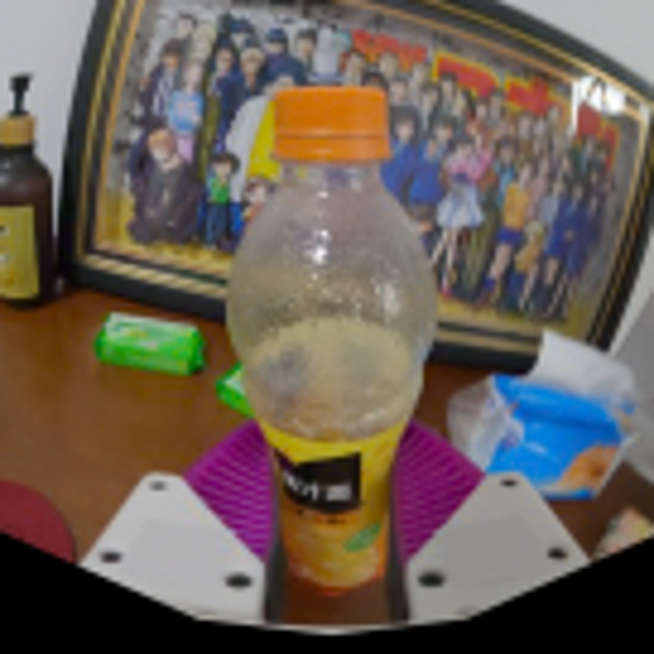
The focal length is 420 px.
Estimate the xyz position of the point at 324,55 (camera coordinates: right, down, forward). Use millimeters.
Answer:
(-3, -230, 306)

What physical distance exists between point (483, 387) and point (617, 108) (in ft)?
1.078

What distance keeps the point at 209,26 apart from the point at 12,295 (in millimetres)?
303

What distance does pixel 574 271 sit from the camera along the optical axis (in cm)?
40.0

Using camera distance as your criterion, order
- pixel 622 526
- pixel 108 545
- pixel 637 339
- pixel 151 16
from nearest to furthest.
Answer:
pixel 108 545, pixel 622 526, pixel 151 16, pixel 637 339

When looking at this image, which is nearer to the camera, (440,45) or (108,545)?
(108,545)

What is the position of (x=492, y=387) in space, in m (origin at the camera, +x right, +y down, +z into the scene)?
(0.118, 0.047, 0.285)

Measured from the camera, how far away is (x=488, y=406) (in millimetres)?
286

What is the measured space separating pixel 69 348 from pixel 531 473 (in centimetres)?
38.1

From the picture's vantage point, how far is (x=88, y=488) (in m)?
0.215

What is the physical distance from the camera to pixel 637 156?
1.126 feet

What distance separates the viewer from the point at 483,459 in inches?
10.85

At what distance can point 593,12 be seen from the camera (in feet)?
0.977

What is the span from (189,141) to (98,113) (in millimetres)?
96

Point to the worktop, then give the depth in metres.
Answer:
(60, 430), 0.242 metres

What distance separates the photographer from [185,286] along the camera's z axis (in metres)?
0.373

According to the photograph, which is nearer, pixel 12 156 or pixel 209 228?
pixel 12 156

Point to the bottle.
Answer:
[329,343]

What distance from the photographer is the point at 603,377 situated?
0.258 meters
